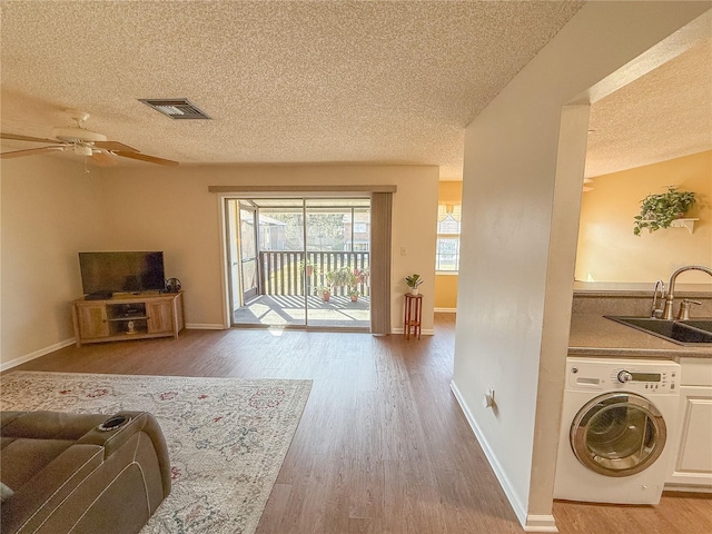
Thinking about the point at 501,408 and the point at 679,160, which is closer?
the point at 501,408

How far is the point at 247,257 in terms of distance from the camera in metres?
5.16

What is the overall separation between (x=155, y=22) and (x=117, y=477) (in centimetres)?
201

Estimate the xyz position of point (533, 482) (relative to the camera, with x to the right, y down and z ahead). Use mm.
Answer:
(891, 1080, 1438)

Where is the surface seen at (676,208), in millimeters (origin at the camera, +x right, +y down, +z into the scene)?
(3489, -635, 3113)

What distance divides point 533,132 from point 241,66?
62.7 inches

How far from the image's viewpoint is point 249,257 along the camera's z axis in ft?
17.1

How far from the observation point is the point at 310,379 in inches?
113

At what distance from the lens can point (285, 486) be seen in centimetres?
168

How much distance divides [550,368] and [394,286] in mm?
2866

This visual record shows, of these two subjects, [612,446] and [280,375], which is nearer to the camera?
[612,446]

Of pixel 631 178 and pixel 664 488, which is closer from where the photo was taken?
pixel 664 488

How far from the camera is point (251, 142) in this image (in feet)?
9.74

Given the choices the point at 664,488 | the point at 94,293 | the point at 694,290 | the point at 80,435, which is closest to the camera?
the point at 80,435

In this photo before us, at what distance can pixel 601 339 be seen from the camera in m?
1.58

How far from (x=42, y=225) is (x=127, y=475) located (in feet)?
12.1

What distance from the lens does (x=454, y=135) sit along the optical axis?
2.71 meters

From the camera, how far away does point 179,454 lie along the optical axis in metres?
1.91

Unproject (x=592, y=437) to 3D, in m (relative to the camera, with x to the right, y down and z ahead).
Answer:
(1.26, 0.91, 1.52)

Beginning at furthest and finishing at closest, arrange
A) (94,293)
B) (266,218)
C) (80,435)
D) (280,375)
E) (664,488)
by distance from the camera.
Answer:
(266,218), (94,293), (280,375), (664,488), (80,435)

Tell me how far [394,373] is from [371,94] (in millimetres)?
2570

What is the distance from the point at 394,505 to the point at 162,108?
3.02 m

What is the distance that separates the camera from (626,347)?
1.48 meters
